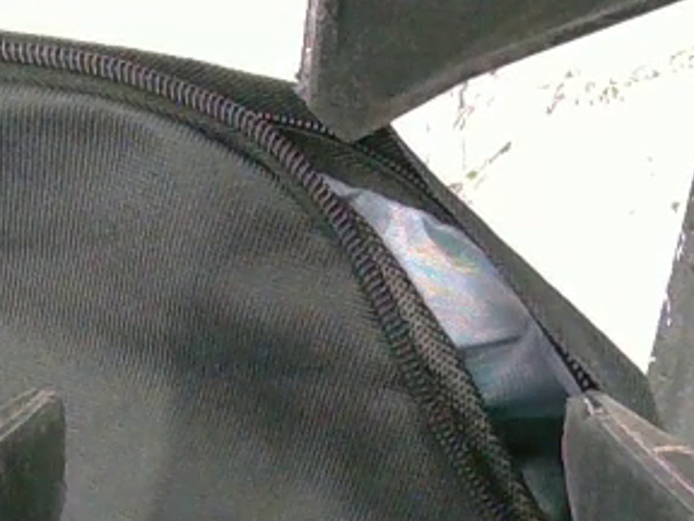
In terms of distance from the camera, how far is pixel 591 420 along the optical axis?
0.446ft

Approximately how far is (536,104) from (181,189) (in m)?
0.107

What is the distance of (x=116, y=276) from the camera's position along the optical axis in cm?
19.4

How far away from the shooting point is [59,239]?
194mm

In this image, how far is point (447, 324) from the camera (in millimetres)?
187

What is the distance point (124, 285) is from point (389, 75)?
2.80 inches

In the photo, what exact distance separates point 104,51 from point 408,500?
108 mm

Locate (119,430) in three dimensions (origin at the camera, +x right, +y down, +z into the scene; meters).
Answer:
(-0.047, 0.035, 0.193)

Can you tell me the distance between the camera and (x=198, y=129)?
0.188 metres

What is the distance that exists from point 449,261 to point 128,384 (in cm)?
7.0

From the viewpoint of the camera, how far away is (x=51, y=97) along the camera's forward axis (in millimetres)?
189

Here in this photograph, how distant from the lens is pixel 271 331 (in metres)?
0.191

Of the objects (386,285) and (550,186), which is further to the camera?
(550,186)

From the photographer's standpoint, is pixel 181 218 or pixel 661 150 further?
pixel 661 150

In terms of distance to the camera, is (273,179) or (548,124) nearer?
(273,179)

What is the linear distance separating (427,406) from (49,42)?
0.104m

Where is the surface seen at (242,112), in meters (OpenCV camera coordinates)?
(-0.021, -0.029, 0.187)

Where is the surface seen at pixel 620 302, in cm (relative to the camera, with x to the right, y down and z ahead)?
(7.0, 1.1, 23.9)

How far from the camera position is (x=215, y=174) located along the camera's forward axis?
18.9cm

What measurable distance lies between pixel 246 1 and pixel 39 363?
119 mm

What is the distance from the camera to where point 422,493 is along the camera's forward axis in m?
0.187
